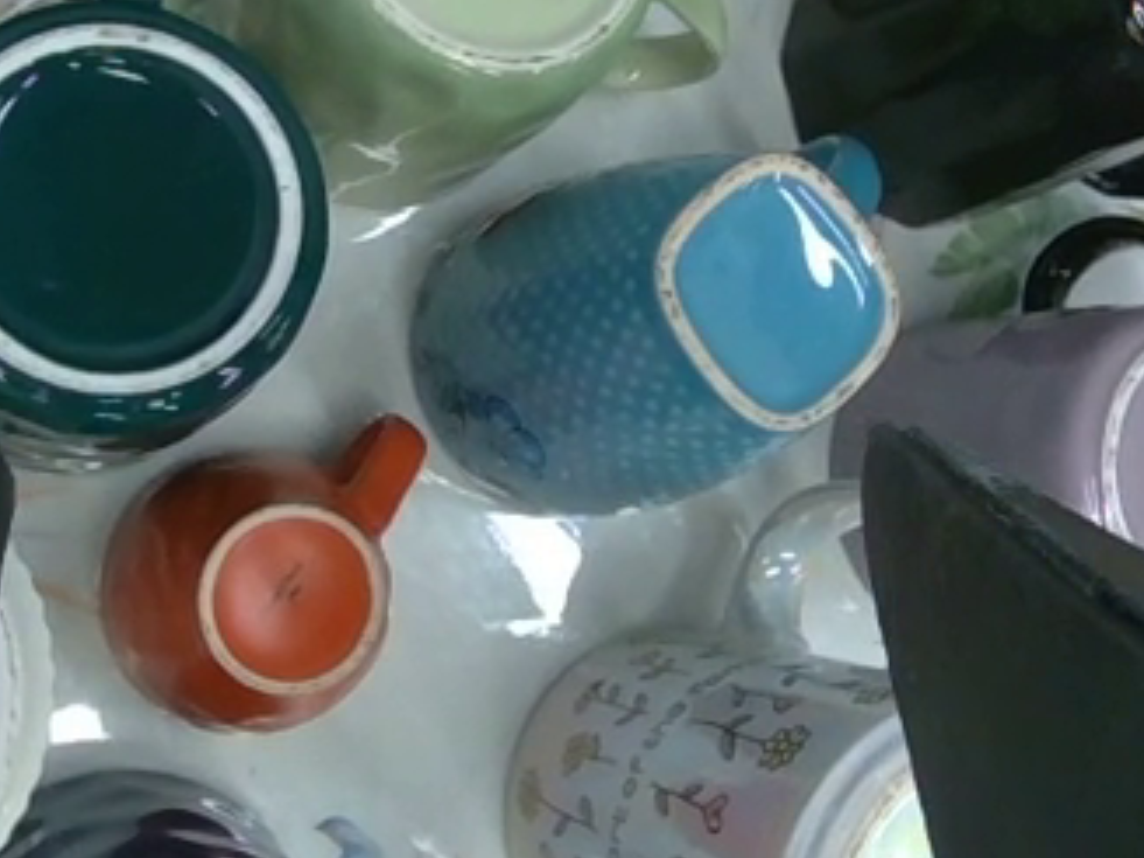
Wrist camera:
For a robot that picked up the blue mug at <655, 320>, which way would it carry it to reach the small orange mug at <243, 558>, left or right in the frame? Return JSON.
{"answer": "left"}
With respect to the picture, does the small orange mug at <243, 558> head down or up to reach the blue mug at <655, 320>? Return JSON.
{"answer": "up"}
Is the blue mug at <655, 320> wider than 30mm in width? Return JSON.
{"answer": true}
